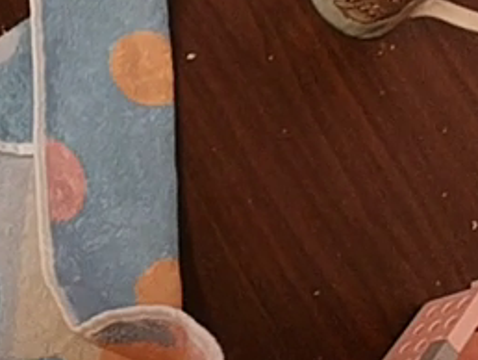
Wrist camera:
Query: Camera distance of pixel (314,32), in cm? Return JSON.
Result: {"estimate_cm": 41.6}
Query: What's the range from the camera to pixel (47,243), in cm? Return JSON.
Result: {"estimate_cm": 31.2}
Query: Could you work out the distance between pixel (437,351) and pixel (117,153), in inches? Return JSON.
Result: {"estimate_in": 7.7}
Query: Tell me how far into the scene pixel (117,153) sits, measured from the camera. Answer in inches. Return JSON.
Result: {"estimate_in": 13.2}
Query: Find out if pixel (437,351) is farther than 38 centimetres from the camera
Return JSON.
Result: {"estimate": false}
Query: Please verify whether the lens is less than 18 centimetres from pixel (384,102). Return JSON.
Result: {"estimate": false}
